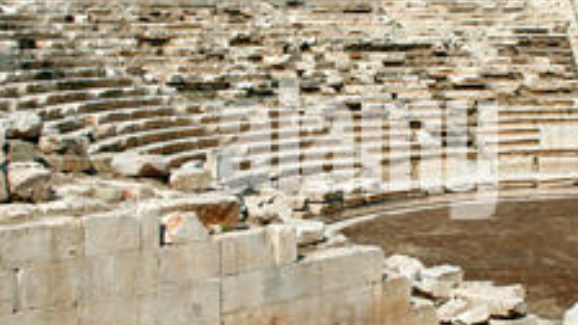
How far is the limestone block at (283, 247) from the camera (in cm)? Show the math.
Edges: (280, 224), (284, 265)
Physical size ≈ 32.9 cm
Size in the image = √((284 − 280)² + (265 − 224)²) = 41 px
Focal length ≈ 1050 px
Distance = focal length × physical size / size in the image = 1050 × 32.9 / 41 = 842.6 cm
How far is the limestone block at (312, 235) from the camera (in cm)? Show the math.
Edges: (295, 234), (332, 234)
Physical size ≈ 32.3 cm
Size in the image = 332 − 295 = 37 px
Distance = focal length × physical size / size in the image = 1050 × 32.3 / 37 = 916.6 cm
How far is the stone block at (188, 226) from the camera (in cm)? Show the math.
Edges: (162, 229), (207, 229)
Physical size ≈ 33.5 cm
Size in the image = 207 − 162 = 45 px
Distance = focal length × physical size / size in the image = 1050 × 33.5 / 45 = 781.7 cm
